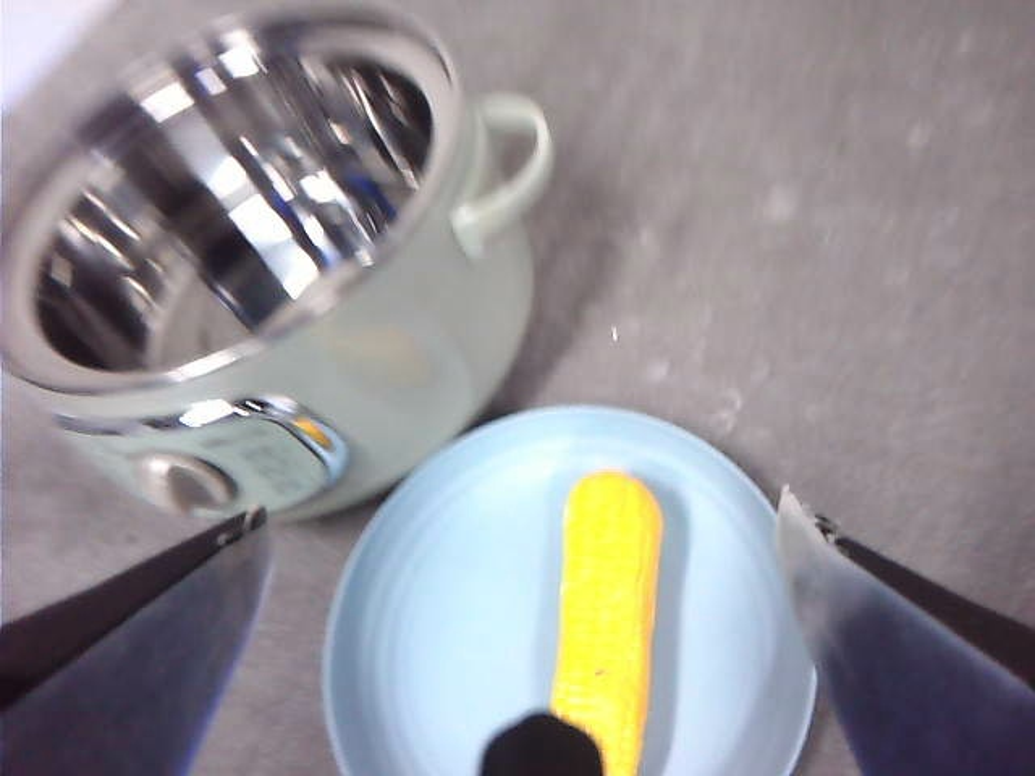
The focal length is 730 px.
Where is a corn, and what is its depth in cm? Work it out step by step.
Pixel: (608, 608)
Endpoints: (596, 743), (617, 471)
Span in pixels = sqrt((617 - 596)^2 + (743 - 471)^2) = 273 px
Physical span ≈ 10.4 cm
Depth = focal length * physical span / span in pixels = 730 * 10.4 / 273 = 27.8 cm
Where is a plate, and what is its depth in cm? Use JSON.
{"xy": [422, 647], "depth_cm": 32.3}
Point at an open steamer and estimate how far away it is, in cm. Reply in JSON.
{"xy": [406, 356], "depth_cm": 30.8}
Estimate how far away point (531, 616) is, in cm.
31.9
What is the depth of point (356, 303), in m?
0.278
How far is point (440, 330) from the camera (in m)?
0.316
